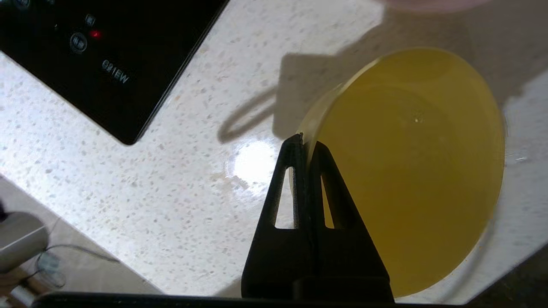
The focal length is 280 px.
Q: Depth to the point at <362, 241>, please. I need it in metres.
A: around 0.082 metres
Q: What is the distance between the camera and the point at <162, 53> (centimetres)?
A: around 20.0 centimetres
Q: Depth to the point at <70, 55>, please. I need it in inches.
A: around 8.2 inches
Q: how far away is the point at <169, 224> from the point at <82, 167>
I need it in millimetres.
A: around 88 millimetres
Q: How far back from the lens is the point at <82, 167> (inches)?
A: around 9.3 inches
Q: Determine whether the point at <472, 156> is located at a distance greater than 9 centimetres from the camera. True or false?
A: true
